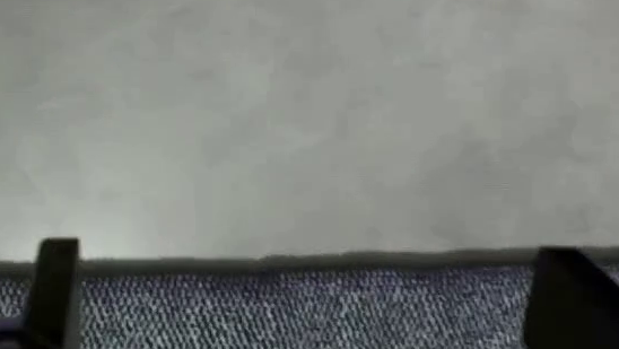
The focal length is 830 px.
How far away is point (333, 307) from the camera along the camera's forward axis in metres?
0.378

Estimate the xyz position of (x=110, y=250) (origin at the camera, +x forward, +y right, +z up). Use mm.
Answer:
(339, -83, -32)

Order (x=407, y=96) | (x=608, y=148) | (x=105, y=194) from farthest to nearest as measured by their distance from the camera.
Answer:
(x=608, y=148) > (x=407, y=96) > (x=105, y=194)

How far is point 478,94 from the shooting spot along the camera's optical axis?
0.383m

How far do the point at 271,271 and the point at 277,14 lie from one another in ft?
0.367

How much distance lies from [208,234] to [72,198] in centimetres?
6.1

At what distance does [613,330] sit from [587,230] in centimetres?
29.3

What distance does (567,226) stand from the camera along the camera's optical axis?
0.418m

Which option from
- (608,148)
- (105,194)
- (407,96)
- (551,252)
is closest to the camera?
(551,252)

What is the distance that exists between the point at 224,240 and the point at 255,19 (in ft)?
0.309

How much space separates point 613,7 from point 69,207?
256mm

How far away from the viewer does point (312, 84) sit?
35.2cm

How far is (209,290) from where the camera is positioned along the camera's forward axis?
355mm

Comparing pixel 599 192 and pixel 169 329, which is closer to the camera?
pixel 169 329

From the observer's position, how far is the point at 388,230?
383mm

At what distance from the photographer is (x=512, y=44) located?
0.383 m

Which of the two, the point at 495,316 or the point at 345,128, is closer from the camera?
the point at 345,128

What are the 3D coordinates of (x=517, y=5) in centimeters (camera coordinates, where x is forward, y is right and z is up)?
(37.9, 8.8, 7.3)

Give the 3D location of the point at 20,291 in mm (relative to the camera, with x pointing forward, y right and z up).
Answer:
(326, -118, -49)

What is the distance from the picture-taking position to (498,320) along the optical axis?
40.8 centimetres

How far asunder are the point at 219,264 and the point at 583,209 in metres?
0.178

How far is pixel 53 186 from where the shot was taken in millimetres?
323

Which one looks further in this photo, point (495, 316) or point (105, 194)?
point (495, 316)
